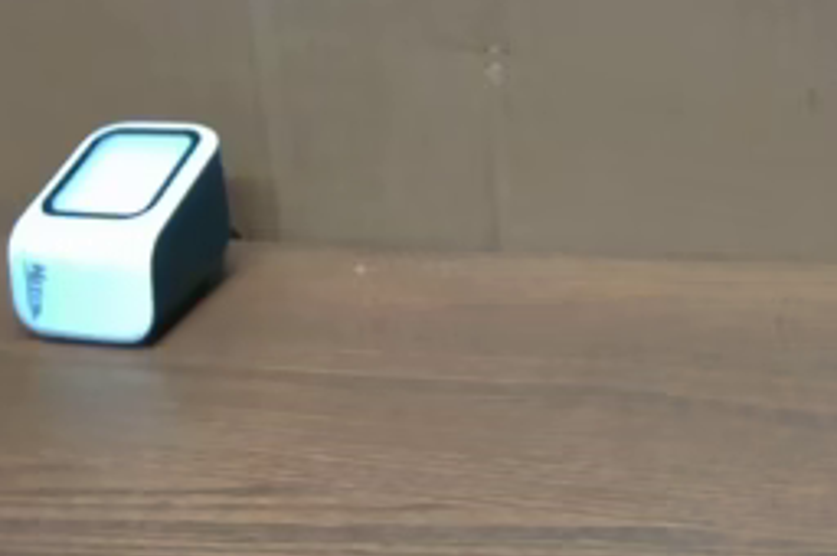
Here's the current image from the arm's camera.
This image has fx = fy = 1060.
If the camera's axes are x forward, y left, z up, what are the coordinates of the white box-shaped barcode scanner relative to the camera, in meters? -> [0.553, 0.171, 0.034]
